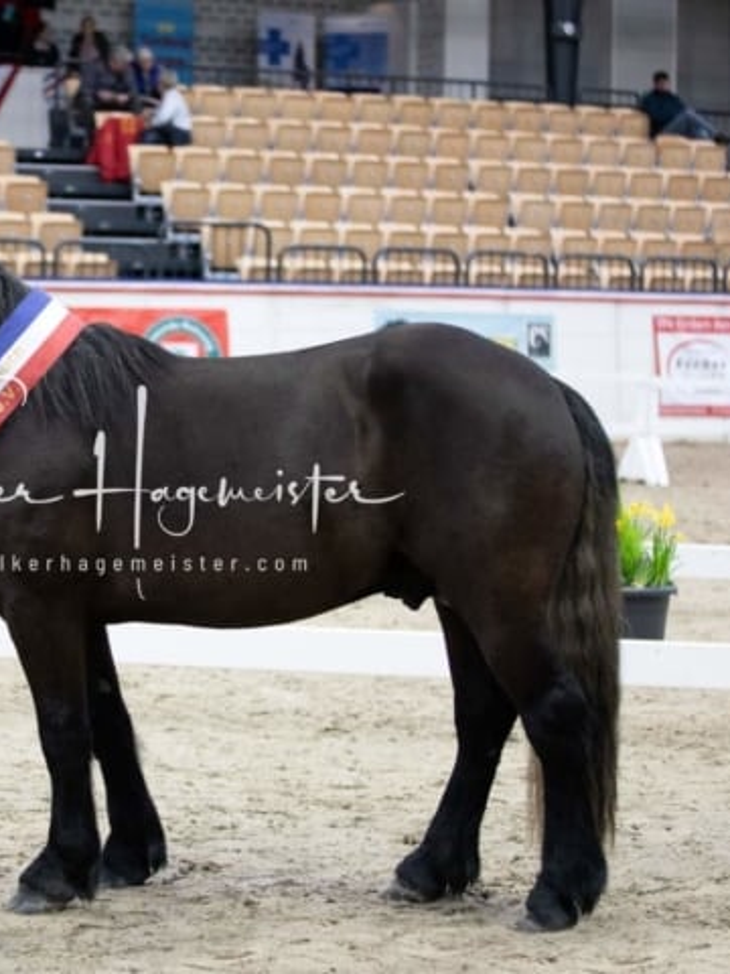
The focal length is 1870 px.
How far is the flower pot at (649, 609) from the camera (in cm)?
821.9
